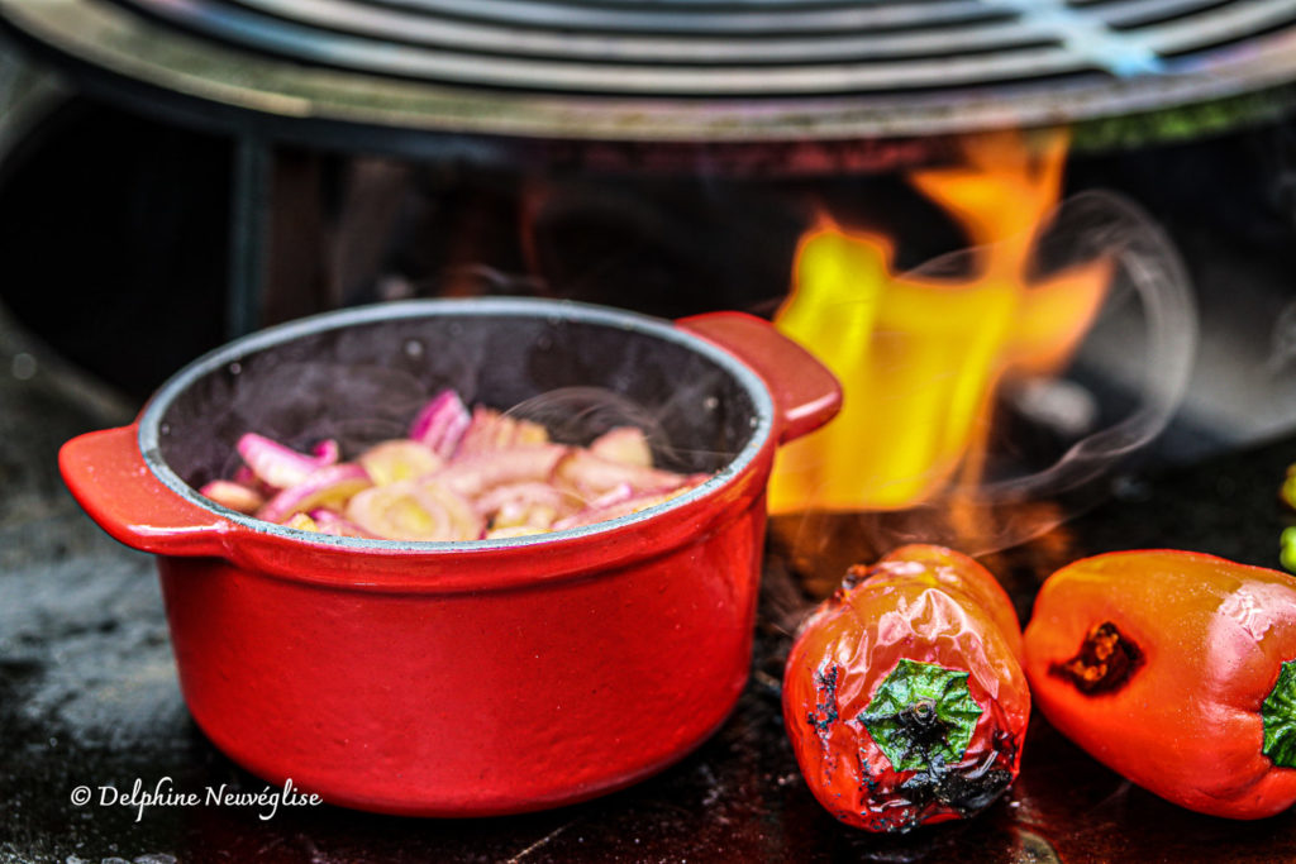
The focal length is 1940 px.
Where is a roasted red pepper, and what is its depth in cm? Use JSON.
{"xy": [908, 693], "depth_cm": 38.9}
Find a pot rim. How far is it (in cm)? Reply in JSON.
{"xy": [453, 308], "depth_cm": 47.4}
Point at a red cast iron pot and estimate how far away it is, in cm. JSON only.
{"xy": [475, 610], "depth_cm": 38.1}
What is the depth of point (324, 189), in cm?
57.6
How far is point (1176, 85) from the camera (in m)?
0.553
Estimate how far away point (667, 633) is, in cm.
40.1
